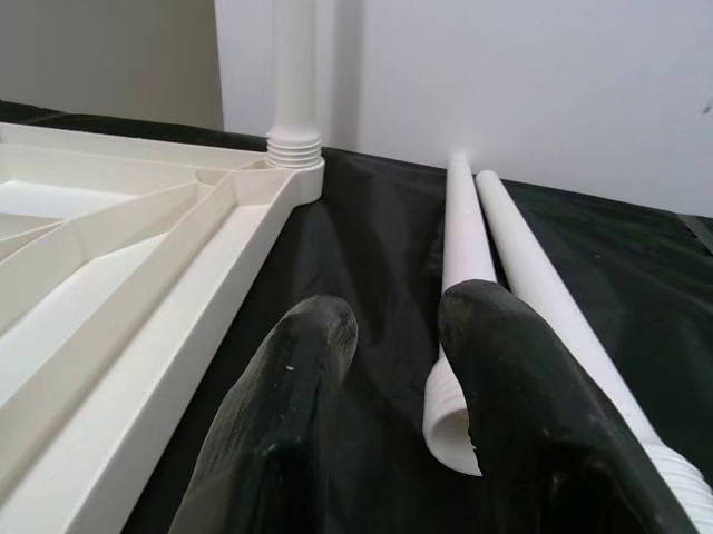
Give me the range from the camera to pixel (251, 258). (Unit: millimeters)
Around 281 millimeters.

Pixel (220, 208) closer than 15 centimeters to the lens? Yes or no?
No.

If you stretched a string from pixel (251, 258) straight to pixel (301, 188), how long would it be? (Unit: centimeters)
Around 14.0 centimeters.

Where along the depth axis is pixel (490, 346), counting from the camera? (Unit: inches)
Around 2.9 inches.

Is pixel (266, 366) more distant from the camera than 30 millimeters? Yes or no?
Yes.

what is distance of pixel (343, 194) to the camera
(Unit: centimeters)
Around 45.4 centimeters.

